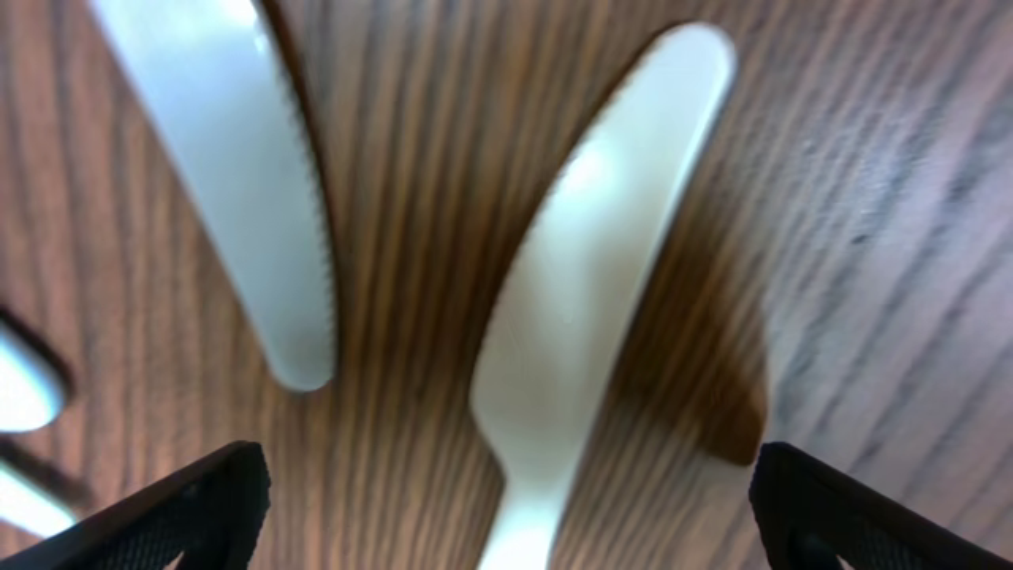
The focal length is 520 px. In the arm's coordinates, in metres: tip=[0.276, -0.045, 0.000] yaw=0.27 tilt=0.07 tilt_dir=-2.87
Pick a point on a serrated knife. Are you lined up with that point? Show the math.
Serrated knife: pixel (238, 174)
Spot straight below the gripper: (504, 435)
Gap right in the image ≈ -0.045 m
Gap up in the image ≈ 0.052 m
Image right, in the arm's axes = (cos(yaw), sin(yaw)) = (cos(0.27), sin(0.27)) = (0.964, 0.267)
Image up, in the arm's axes = (-sin(yaw), cos(yaw)) = (-0.267, 0.964)
Move = gap right · image right + gap up · image up = -0.045 · (0.964, 0.267) + 0.052 · (-0.267, 0.964) = (-0.057, 0.038) m
Goal = tip + move = (0.276, -0.045) + (-0.057, 0.038) = (0.219, -0.007) m
Length of the move = √((-0.057)² + 0.038²) = 0.069 m
Lined up (within 0.02 m)? 0.069 ≥ 0.02, so no
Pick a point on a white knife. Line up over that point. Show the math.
White knife: pixel (594, 285)
Spot straight below the gripper: (504, 435)
Gap right in the image ≈ 0.016 m
Gap up in the image ≈ 0.034 m
Image right, in the arm's axes = (cos(yaw), sin(yaw)) = (cos(0.27), sin(0.27)) = (0.964, 0.267)
Image up, in the arm's axes = (-sin(yaw), cos(yaw)) = (-0.267, 0.964)
Move = gap right · image right + gap up · image up = 0.016 · (0.964, 0.267) + 0.034 · (-0.267, 0.964) = (0.006, 0.037) m
Goal = tip + move = (0.276, -0.045) + (0.006, 0.037) = (0.282, -0.008) m
Length of the move = √(0.006² + 0.037²) = 0.037 m
Already lined up (within 0.02 m)? 0.037 ≥ 0.02, so no
